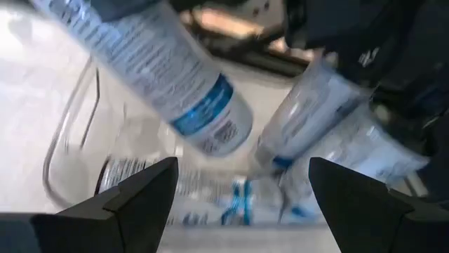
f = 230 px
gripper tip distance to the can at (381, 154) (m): 0.12
